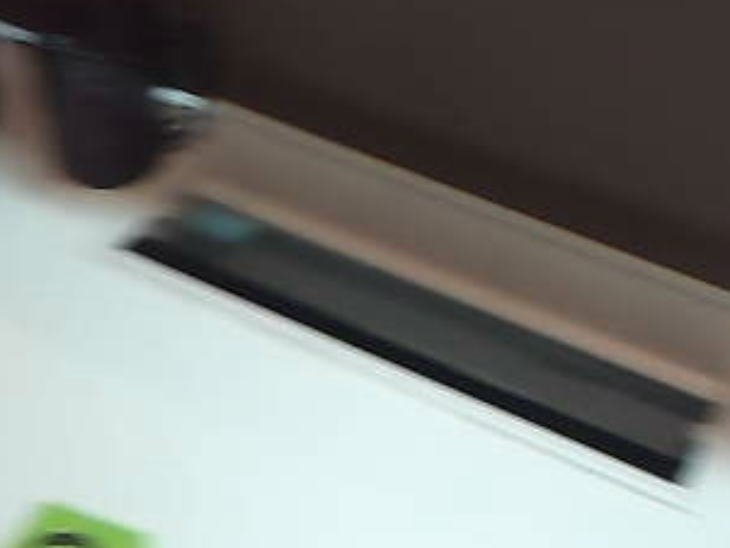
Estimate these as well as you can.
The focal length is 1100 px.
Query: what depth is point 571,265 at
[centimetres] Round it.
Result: 65 cm
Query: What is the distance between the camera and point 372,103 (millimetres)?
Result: 696 mm
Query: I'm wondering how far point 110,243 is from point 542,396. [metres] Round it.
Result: 0.28 m
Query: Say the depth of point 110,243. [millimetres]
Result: 702 mm
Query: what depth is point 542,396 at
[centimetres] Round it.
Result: 62 cm
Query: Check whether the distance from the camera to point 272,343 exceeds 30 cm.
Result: yes
